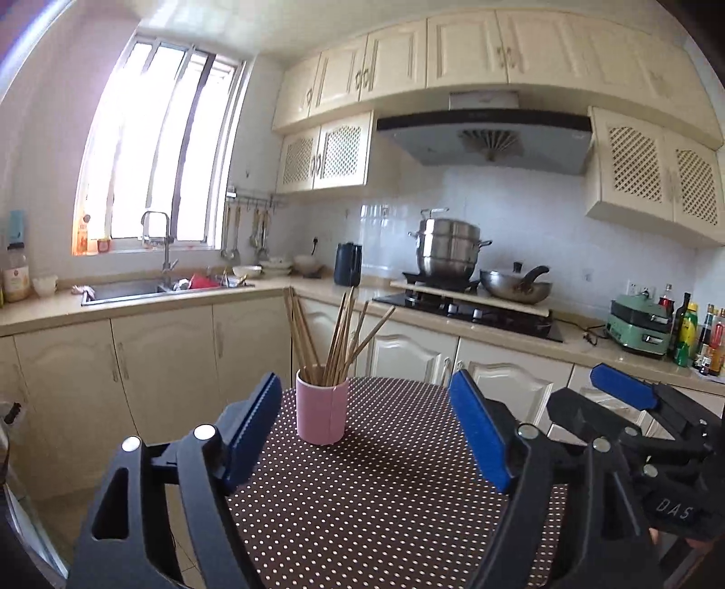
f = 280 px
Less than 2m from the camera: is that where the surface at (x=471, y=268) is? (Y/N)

Y.

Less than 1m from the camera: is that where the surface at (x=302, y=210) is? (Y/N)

N.

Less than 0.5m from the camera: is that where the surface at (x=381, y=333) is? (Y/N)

N.

